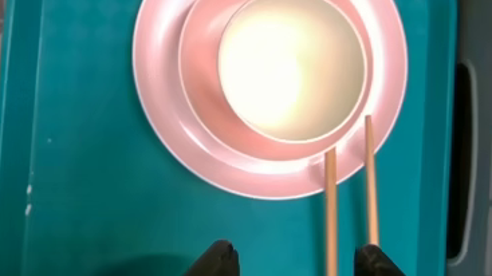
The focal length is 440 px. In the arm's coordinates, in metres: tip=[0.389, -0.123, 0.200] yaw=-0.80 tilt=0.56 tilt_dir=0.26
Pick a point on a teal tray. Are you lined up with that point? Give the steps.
Teal tray: pixel (69, 134)
Going straight down, the gripper lands at: (208, 169)
Error right in the picture ≈ -0.084 m
Error up in the picture ≈ 0.021 m
Picture right, in the arm's axes = (cos(yaw), sin(yaw)) = (cos(-0.80), sin(-0.80)) = (0.697, -0.717)
Picture up, in the arm's axes = (-sin(yaw), cos(yaw)) = (0.717, 0.697)
Move = error right × picture right + error up × picture up = -0.084 × (0.697, -0.717) + 0.021 × (0.717, 0.697) = (-0.043, 0.075) m
Target = tip + move = (0.389, -0.123) + (-0.043, 0.075) = (0.346, -0.048) m
Distance to move = √((-0.043)² + 0.075²) = 0.086 m
Lined up (within 0.02 m)? 0.086 ≥ 0.02, so no
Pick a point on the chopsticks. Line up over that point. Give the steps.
Chopsticks: pixel (329, 242)
Going straight down, the gripper lands at: (208, 169)
Error right in the picture ≈ 0.080 m
Error up in the picture ≈ -0.050 m
Picture right, in the arm's axes = (cos(yaw), sin(yaw)) = (cos(-0.80), sin(-0.80)) = (0.697, -0.717)
Picture up, in the arm's axes = (-sin(yaw), cos(yaw)) = (0.717, 0.697)
Move = error right × picture right + error up × picture up = 0.080 × (0.697, -0.717) + (-0.050) × (0.717, 0.697) = (0.020, -0.092) m
Target = tip + move = (0.389, -0.123) + (0.020, -0.092) = (0.409, -0.215) m
Distance to move = √(0.020² + (-0.092)²) = 0.094 m
Lined up before moving (within 0.02 m)? 0.094 ≥ 0.02, so no
